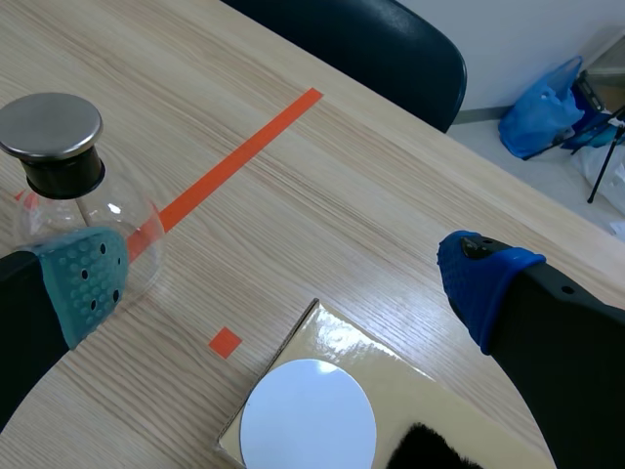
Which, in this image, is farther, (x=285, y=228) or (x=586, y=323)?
(x=285, y=228)

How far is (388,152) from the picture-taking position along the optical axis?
1.539 feet

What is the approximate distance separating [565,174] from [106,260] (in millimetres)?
2057

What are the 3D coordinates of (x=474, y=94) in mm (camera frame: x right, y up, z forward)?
(644, 570, 1564)

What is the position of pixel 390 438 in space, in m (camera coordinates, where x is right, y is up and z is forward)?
(0.038, -0.108, 0.199)

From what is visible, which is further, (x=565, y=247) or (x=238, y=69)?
(x=238, y=69)

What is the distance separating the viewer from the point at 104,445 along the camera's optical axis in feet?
0.834

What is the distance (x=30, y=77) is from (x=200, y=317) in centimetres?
33.7

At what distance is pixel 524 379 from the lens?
83mm

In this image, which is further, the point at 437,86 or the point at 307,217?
the point at 437,86

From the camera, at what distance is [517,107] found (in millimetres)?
1672

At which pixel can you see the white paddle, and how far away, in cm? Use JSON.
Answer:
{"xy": [309, 419], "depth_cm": 19.5}

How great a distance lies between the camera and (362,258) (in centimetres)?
37.9

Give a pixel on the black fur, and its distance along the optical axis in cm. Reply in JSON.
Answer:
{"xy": [437, 450], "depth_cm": 19.8}

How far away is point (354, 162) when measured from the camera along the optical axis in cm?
44.8

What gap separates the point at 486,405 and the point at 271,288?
0.213m

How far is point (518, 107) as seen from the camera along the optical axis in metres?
1.665

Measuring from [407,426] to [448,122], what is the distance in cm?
42.6

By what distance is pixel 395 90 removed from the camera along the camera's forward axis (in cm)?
53.3
